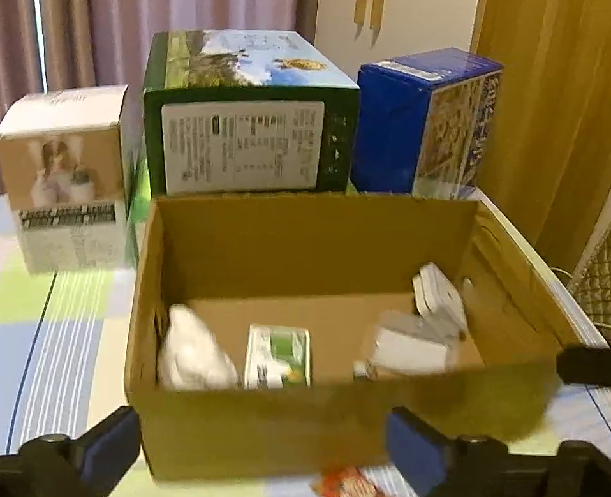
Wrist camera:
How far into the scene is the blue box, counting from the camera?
50.5 centimetres
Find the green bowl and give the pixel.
I don't see any green bowl in this image.
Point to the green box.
(x=243, y=117)
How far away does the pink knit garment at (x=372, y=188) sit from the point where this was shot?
This photo doesn't show any pink knit garment.
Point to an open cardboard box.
(x=240, y=436)
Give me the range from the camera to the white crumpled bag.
36.6 centimetres
